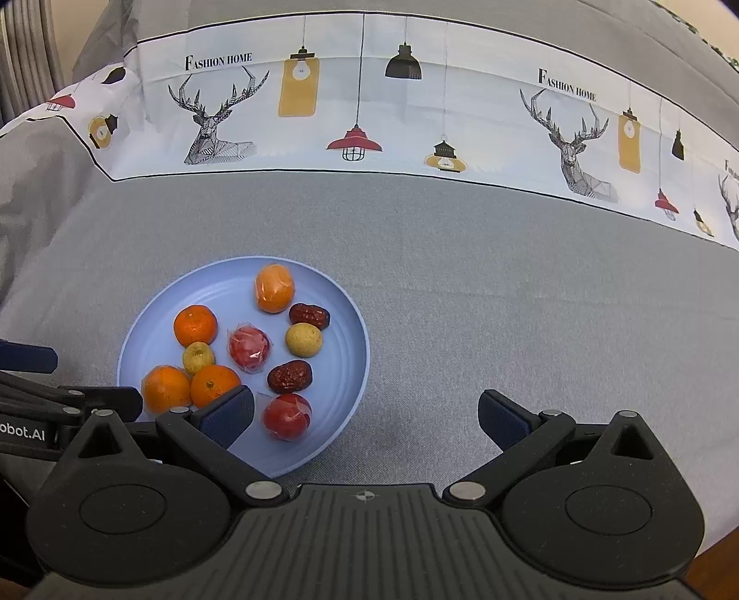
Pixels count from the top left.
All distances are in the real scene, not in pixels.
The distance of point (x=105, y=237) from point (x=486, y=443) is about 48.3 cm.
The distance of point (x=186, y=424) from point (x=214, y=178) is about 44.8 cm.
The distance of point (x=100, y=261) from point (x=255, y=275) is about 22.4 cm.
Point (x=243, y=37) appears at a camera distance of 42.3 cm.
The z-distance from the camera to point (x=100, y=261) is 32.1 cm.
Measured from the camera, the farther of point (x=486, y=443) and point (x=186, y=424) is point (x=486, y=443).
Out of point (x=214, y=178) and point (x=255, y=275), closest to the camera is point (x=255, y=275).
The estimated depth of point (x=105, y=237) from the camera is 34.8 cm.
